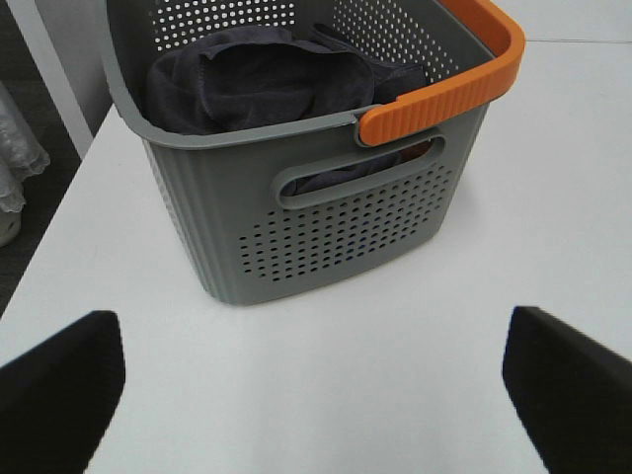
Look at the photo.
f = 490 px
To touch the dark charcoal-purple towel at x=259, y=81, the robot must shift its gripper 4.5 centimeters to the left, 2.9 centimeters up and 35.6 centimeters forward.
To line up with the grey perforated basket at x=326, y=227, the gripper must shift right.
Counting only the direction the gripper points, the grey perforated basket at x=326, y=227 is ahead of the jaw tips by 22.2 centimeters.
